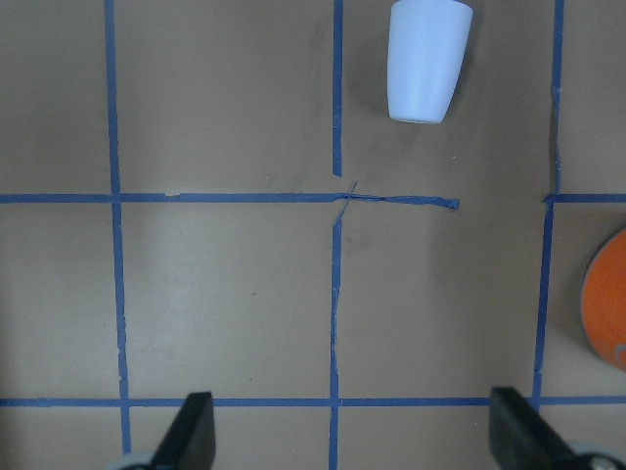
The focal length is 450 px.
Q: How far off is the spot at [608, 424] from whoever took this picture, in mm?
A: 537 mm
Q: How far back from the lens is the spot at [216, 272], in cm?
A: 51.2 cm
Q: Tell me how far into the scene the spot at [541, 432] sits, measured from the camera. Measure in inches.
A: 4.6 in
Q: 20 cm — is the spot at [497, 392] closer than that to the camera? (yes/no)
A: yes
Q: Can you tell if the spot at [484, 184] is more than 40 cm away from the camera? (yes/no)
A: yes
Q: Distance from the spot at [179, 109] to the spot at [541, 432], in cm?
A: 46.6 cm
